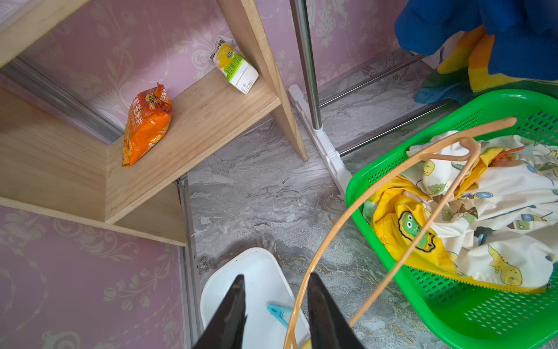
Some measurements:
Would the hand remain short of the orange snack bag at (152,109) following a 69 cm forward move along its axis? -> no
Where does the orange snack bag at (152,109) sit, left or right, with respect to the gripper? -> Should be left.
